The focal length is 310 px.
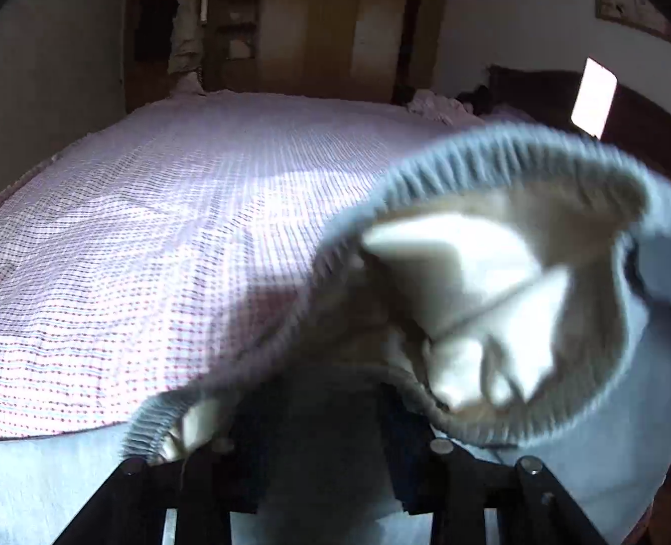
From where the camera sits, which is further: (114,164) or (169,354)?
(114,164)

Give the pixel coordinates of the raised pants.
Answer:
[490,291]

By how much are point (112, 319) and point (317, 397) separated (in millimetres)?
141

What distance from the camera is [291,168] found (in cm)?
38.9

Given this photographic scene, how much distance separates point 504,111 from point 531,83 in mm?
274

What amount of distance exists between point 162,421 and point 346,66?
9.055 feet

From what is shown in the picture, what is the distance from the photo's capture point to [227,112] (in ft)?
2.433

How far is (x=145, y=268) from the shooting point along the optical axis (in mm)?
197

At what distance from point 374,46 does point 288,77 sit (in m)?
0.771

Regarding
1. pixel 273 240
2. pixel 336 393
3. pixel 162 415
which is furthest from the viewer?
pixel 273 240

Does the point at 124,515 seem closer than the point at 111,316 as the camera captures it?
Yes

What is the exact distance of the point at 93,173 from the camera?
32.9 cm

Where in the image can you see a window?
(593, 98)

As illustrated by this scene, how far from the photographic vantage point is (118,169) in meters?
0.338

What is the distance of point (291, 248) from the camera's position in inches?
9.52

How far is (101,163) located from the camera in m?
0.367

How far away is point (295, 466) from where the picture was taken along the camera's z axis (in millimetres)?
126

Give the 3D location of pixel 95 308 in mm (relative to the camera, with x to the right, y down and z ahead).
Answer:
(-166, 20, 165)

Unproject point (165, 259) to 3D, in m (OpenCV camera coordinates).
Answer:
(-0.128, -0.013, 0.208)
